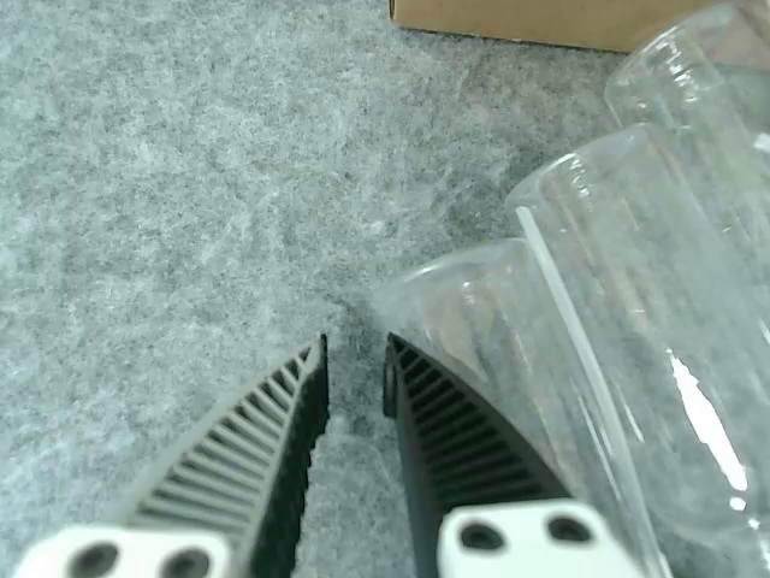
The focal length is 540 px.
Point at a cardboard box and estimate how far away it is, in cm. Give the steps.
Pixel: (610, 24)
Opposite edges: (401, 25), (668, 25)
Span in the image = 668 - 401 = 267 px
Actual span: about 9.2 cm
Distance from the camera = focal length * actual span / span in the image = 540 * 9.2 / 267 = 18.6 cm
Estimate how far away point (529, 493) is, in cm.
8.8
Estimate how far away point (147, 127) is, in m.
0.185
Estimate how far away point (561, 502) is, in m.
0.082
